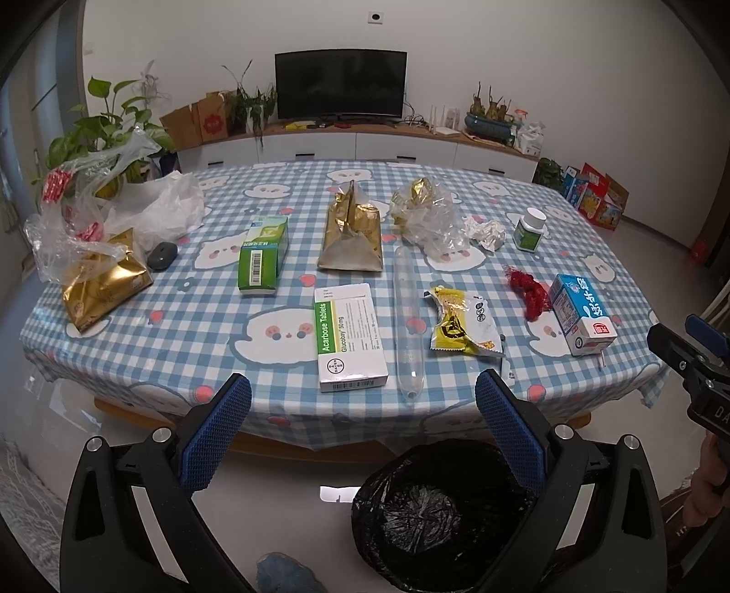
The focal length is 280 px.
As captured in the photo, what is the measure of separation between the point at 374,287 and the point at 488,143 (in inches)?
60.70

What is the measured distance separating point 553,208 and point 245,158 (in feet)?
5.132

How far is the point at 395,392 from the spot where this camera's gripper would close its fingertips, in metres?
0.135

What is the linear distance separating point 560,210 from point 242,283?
735 millimetres

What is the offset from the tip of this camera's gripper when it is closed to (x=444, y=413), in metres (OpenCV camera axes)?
(0.078, 0.073, 0.114)

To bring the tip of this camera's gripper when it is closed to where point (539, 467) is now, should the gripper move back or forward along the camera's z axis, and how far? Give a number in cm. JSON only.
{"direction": "back", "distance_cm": 7.5}

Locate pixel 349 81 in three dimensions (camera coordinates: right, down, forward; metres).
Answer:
(-0.073, -1.212, 1.214)

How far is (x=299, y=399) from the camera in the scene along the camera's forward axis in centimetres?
24.2

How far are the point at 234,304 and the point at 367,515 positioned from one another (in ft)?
1.102

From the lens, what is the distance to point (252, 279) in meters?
0.310

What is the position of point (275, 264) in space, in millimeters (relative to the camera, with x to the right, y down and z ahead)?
(-101, -41, 313)

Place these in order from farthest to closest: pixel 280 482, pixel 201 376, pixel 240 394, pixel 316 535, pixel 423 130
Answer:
pixel 423 130
pixel 280 482
pixel 316 535
pixel 201 376
pixel 240 394

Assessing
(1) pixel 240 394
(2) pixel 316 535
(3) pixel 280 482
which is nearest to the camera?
(1) pixel 240 394

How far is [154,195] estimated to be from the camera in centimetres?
40.5

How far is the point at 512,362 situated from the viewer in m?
0.275

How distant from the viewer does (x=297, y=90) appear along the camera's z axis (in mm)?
1238

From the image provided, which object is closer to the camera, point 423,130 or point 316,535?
point 316,535

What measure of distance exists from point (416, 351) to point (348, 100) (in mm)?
1571

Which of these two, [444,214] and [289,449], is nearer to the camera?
[444,214]

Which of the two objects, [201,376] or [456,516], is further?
[456,516]

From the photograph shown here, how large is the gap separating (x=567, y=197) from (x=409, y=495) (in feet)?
7.291

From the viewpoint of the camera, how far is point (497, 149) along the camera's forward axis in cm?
135.4

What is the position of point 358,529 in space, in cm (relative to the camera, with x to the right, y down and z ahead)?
(-0.5, 32.3, 29.7)

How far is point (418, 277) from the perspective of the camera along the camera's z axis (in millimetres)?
360

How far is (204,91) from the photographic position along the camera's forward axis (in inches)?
48.00

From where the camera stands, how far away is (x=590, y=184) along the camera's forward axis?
1.506m

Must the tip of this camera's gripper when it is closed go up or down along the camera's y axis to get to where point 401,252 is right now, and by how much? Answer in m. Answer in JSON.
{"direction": "up", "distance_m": 0.097}
